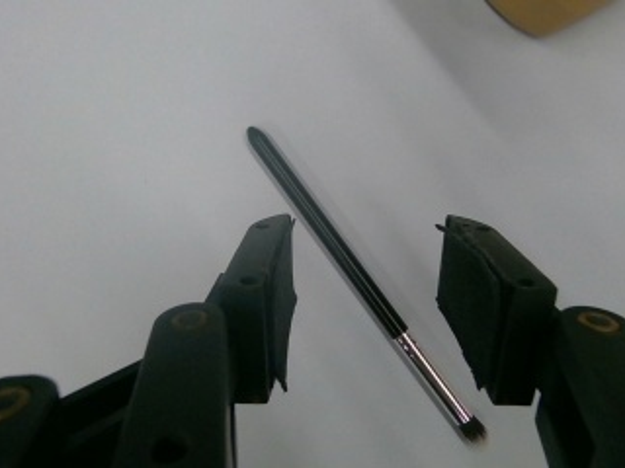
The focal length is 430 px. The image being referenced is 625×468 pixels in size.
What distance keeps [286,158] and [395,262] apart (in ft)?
0.20

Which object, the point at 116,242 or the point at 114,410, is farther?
the point at 116,242

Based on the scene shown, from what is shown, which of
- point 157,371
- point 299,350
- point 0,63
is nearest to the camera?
point 157,371

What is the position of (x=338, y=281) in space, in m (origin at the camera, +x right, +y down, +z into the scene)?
(0.011, 0.019, 0.173)

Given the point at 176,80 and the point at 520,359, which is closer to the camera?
the point at 520,359

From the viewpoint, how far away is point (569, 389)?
0.198 ft

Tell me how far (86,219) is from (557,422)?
185 millimetres

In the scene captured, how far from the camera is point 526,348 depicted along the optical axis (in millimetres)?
74

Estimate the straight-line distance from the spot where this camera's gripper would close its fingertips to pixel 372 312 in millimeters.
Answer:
65

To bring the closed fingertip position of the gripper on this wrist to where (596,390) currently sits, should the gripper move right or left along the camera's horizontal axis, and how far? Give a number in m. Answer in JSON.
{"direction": "right", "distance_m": 0.023}

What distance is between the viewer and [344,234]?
17.4 centimetres

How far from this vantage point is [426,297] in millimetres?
169

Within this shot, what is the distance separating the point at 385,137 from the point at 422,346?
8.6 centimetres

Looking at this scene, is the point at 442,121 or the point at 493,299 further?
the point at 442,121

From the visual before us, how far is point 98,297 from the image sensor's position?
0.599 feet

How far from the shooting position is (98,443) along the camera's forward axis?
6.2cm

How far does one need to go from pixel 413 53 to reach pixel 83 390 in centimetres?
16.8

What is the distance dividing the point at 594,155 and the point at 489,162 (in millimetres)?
43

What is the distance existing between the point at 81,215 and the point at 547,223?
0.20 metres

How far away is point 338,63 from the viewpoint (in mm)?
179

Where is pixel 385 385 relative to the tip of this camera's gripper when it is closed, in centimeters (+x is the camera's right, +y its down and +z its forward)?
(1.6, 5.4, 5.7)

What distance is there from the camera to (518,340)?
0.07 metres

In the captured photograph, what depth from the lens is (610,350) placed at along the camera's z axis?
2.39 inches

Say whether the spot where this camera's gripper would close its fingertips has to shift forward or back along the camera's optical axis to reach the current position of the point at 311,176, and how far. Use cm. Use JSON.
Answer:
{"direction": "forward", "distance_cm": 6.5}

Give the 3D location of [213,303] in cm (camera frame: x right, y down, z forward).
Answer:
(-1.7, 1.2, 7.6)

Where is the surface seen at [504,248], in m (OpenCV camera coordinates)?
(0.039, 0.003, 0.084)

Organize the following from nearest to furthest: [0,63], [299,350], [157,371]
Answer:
[157,371] → [299,350] → [0,63]
